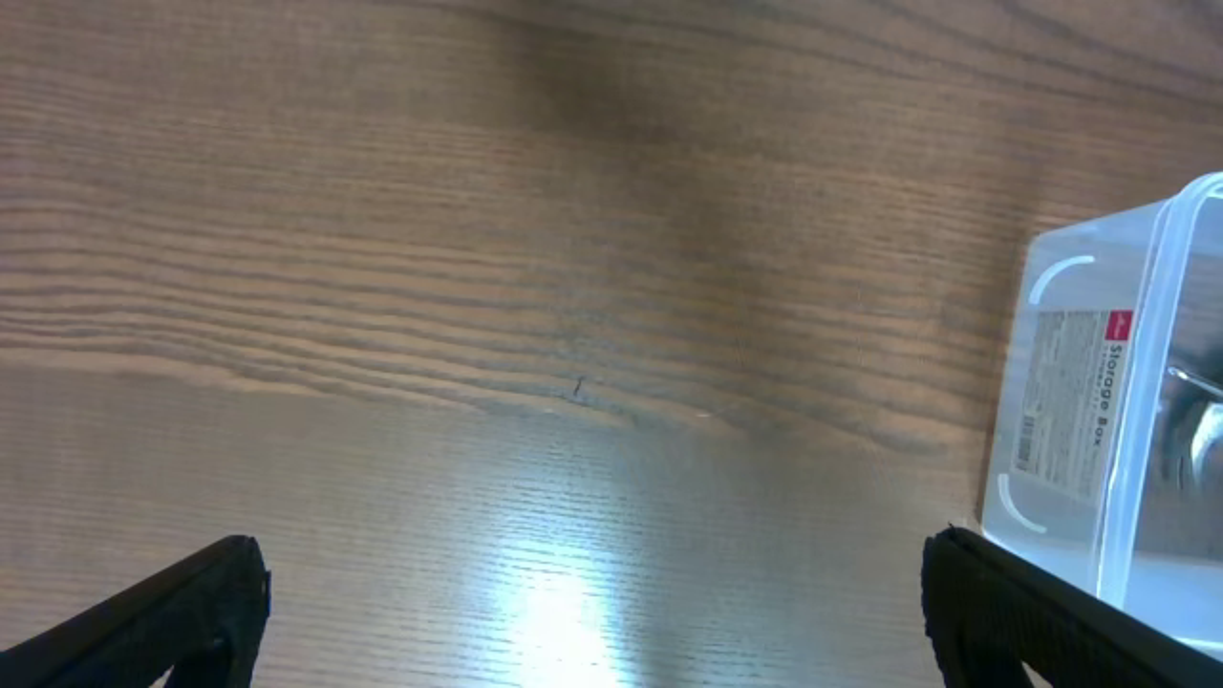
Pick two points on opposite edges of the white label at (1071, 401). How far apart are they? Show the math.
True size ≈ 7.4 cm
Endpoints: (1056, 487), (1088, 312)
Size in the image = √((1088 − 1056)² + (487 − 312)²) = 178 px
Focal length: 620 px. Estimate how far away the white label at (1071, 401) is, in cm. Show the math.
Depth = focal length × true size / size in the image = 620 × 7.4 / 178 = 25.8 cm
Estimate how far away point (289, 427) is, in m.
0.32
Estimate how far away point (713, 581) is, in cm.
32.6
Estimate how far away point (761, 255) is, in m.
0.32
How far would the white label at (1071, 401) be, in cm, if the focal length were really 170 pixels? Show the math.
Depth = focal length × true size / size in the image = 170 × 7.4 / 178 = 7.1 cm
